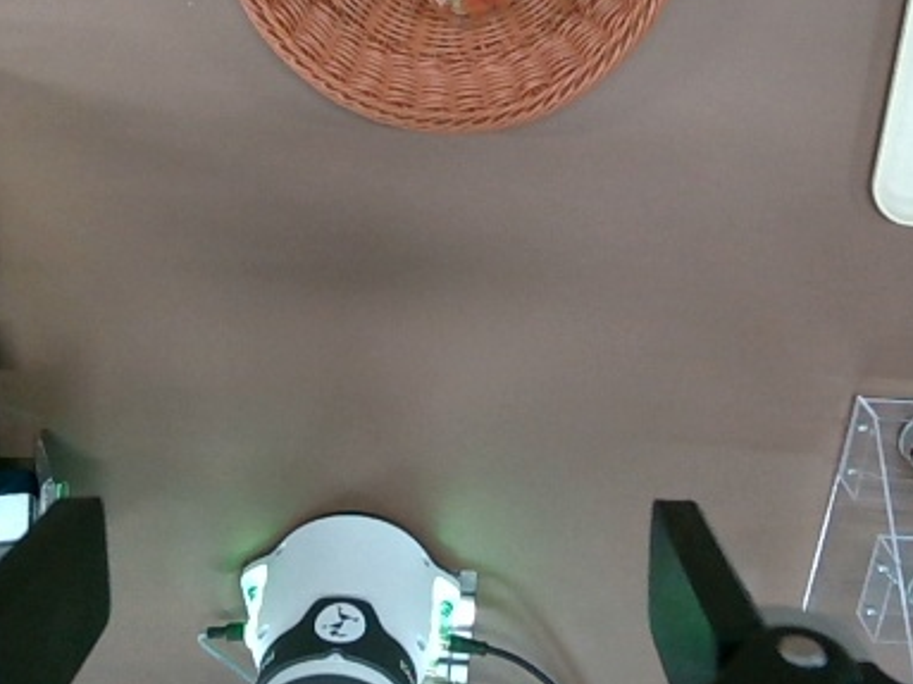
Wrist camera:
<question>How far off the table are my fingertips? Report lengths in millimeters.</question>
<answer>~511 mm</answer>
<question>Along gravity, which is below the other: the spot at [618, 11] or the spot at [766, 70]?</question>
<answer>the spot at [766, 70]</answer>
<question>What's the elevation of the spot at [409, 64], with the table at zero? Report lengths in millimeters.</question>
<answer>~24 mm</answer>
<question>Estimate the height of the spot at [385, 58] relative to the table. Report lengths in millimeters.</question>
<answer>~24 mm</answer>
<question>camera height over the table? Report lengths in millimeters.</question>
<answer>~645 mm</answer>
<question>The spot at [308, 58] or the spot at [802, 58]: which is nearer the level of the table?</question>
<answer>the spot at [802, 58]</answer>
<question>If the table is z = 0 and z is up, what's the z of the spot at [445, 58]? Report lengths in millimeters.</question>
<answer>~18 mm</answer>
